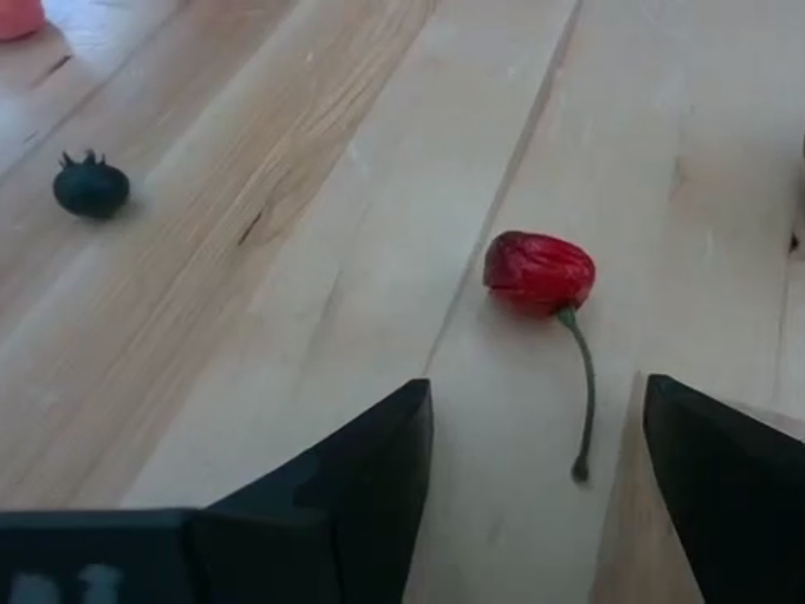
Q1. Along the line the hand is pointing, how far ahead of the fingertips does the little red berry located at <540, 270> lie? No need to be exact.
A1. Looks like 0.01 m.

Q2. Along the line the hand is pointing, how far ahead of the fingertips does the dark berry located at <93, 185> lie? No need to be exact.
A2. Looks like 0.03 m.

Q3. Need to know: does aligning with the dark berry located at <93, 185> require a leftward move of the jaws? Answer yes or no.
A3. yes

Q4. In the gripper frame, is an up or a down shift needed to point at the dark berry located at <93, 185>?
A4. The gripper should go up.

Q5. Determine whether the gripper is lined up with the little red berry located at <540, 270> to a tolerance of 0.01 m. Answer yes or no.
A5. no

